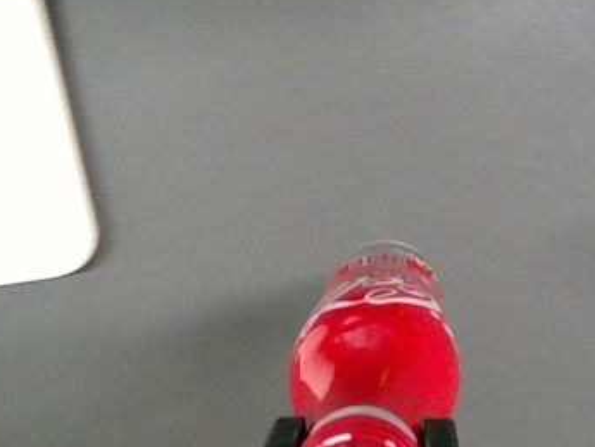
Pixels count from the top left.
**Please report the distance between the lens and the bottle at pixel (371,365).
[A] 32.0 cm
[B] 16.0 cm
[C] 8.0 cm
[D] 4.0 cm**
B

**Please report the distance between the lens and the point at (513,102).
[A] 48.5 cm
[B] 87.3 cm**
A

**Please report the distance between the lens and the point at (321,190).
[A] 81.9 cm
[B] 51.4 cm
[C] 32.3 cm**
B

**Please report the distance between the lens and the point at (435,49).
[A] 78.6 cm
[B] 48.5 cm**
B

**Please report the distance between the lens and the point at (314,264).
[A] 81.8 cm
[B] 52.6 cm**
B

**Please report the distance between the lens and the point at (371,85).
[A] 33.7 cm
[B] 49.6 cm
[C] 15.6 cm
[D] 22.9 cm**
B

